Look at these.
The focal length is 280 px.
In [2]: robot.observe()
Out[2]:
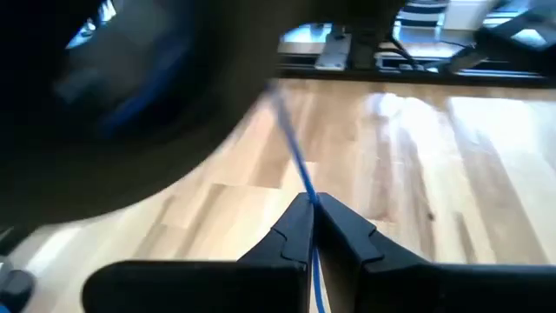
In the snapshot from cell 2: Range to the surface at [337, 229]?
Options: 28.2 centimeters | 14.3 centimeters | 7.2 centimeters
7.2 centimeters
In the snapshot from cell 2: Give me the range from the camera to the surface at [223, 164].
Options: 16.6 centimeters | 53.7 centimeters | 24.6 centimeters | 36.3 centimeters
36.3 centimeters
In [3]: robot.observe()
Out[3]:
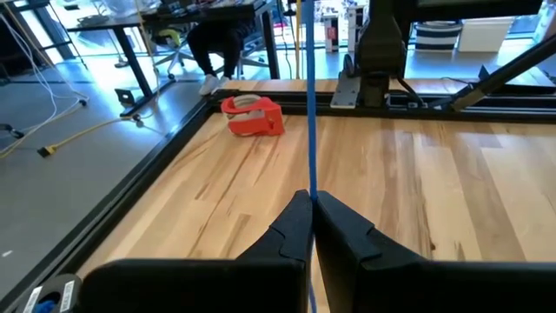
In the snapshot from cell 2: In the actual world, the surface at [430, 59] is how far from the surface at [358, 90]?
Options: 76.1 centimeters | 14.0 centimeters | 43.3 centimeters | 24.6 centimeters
14.0 centimeters
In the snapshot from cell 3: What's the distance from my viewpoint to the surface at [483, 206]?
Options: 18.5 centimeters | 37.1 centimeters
37.1 centimeters
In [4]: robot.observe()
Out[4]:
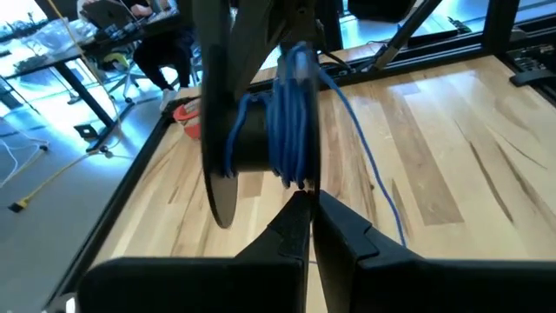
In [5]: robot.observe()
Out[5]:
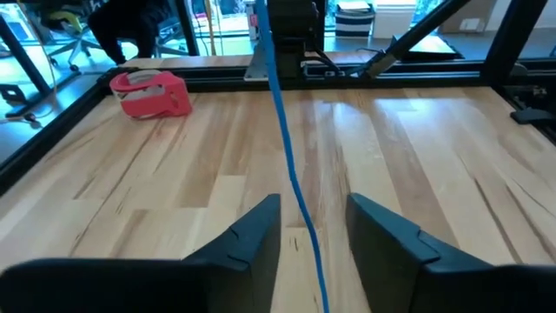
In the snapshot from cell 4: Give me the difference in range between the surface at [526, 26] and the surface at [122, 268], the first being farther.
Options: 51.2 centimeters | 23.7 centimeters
51.2 centimeters
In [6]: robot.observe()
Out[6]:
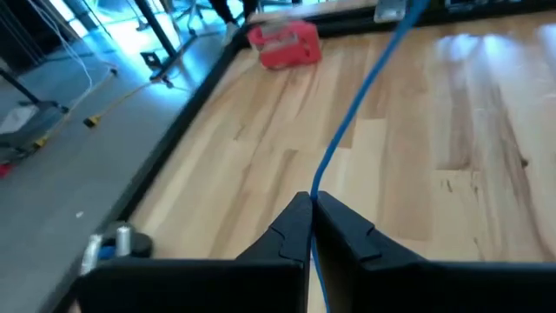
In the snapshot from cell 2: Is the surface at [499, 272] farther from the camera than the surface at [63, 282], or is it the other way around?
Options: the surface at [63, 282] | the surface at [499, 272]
the surface at [63, 282]
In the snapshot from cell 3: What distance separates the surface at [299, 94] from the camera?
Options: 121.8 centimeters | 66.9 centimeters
66.9 centimeters
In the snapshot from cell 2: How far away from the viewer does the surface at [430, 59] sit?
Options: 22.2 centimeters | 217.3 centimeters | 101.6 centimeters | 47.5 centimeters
47.5 centimeters
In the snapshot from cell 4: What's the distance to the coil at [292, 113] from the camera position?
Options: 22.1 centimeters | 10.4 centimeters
10.4 centimeters
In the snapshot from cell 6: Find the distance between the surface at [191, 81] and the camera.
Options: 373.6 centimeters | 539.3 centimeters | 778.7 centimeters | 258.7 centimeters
258.7 centimeters
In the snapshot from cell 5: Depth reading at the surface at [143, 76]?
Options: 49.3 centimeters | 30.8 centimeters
49.3 centimeters
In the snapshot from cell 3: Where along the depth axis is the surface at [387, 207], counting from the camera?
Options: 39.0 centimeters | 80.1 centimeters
39.0 centimeters
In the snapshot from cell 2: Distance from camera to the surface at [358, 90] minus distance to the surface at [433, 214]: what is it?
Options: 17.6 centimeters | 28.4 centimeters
17.6 centimeters
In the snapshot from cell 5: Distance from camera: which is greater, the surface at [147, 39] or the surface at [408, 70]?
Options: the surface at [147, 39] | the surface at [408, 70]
the surface at [147, 39]
